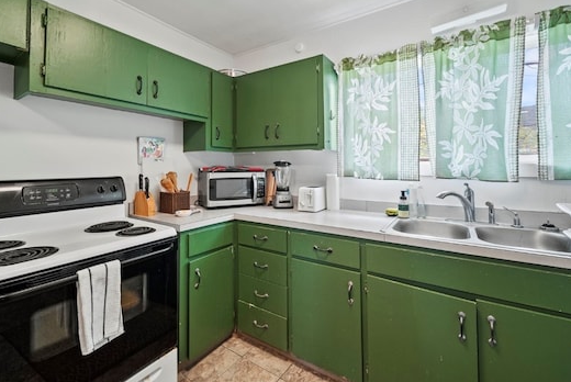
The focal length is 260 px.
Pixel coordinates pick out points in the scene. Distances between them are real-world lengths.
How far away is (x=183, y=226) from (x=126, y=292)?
447 millimetres

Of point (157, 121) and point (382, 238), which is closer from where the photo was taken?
point (382, 238)

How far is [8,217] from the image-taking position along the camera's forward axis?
1381 mm

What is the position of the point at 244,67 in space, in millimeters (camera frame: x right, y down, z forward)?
(-439, -1337, 2755)

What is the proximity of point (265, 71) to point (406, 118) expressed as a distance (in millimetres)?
1224

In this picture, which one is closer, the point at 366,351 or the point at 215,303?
the point at 366,351

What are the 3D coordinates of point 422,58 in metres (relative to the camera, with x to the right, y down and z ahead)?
(0.96, -0.94, 1.79)

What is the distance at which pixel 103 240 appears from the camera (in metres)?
1.31

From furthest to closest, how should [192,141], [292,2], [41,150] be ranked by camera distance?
[192,141], [292,2], [41,150]

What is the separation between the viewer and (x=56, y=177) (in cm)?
163

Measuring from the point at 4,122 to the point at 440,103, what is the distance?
103 inches

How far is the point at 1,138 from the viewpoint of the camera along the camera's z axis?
1.43m

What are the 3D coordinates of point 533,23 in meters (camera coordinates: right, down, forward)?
(1.45, -0.98, 1.48)

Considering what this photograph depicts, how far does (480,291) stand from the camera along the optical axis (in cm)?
120

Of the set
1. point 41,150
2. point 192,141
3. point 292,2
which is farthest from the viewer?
point 192,141

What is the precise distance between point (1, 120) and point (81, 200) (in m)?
0.57

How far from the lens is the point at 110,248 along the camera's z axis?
1.25 m

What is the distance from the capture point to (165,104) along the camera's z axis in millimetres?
1873

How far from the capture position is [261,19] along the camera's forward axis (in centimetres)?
214

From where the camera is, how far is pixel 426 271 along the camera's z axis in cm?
131

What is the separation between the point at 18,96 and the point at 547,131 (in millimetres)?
2963

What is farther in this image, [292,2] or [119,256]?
[292,2]

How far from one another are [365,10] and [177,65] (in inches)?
60.1
